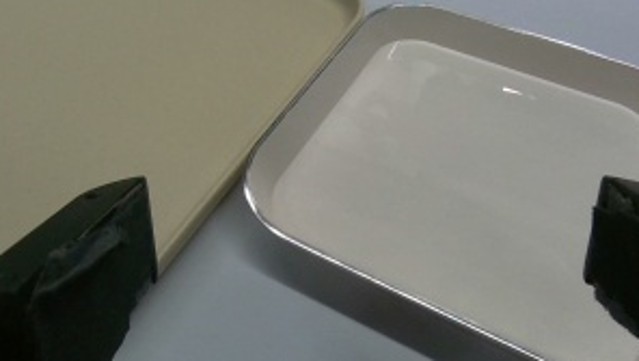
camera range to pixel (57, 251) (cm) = 6.6
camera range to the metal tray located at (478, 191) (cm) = 18.8
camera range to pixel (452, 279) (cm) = 16.4
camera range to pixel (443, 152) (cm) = 20.0
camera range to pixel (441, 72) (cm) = 23.1
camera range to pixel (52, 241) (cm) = 6.9
